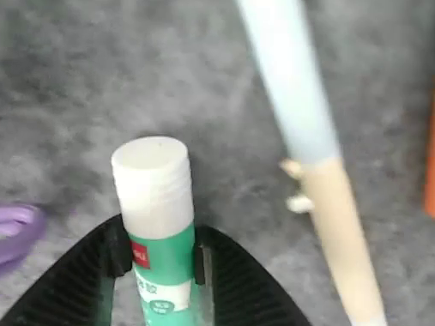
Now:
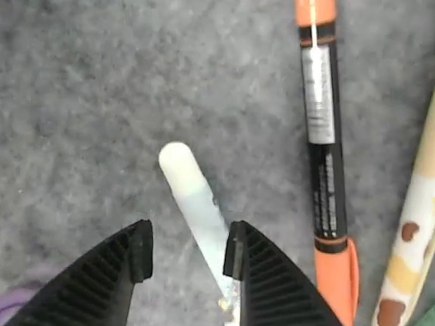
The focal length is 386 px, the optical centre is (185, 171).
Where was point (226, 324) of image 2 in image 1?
[291, 199]
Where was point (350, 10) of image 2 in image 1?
out of view
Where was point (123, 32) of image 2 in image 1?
out of view
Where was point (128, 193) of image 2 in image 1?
out of view
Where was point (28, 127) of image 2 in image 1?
out of view
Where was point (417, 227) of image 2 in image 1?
out of view
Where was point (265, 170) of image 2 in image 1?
out of view
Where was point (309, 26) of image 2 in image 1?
out of view
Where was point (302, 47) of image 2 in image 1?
out of view
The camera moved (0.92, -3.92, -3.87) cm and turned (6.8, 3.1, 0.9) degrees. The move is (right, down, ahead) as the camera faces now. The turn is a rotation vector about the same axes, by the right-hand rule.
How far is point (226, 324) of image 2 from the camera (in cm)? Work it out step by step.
Same point in image 1: (291, 199)
Lens distortion: small
With the camera's turn undone = (291, 199) rotated by (-6.8, -3.1, -0.9) degrees = (271, 243)
Disparity in y = 243 - 324 = -81 px
Pixels from centre = 243 - 171 = 72 px
Depth = (focal length * move down - pixels from centre * move ahead) / disparity = (386 * (-3.92) - 72 * (-3.87)) / (-81) = (-1513.12 - (-278.64)) / (-81) = -1234.48 / (-81) = 15.2 cm
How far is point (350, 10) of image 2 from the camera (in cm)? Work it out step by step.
Same point in image 1: out of view, so can't triangulate
Estimated depth: about 11.5 cm
